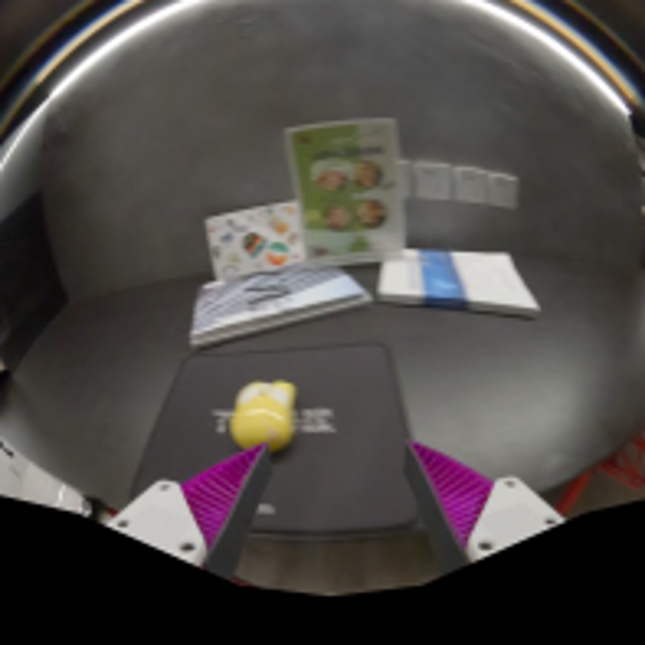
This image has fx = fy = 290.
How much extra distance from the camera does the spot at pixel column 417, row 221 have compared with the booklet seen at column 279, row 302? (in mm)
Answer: Around 142 mm deeper.
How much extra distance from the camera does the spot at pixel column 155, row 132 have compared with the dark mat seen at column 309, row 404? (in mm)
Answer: Around 172 mm deeper.
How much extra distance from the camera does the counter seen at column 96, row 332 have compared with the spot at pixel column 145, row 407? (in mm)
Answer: Around 188 mm deeper.
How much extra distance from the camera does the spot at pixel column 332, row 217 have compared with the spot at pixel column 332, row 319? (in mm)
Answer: Around 102 mm deeper.
